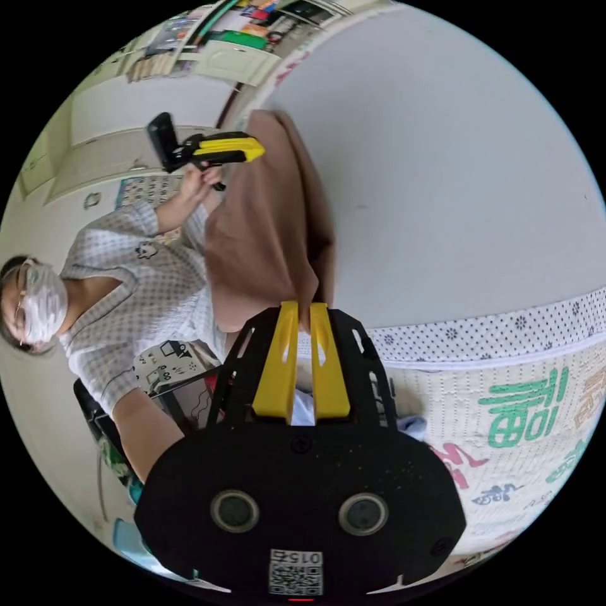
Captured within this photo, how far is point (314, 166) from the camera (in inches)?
6.14

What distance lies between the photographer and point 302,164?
15.6cm

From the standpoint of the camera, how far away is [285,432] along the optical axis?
0.154 feet
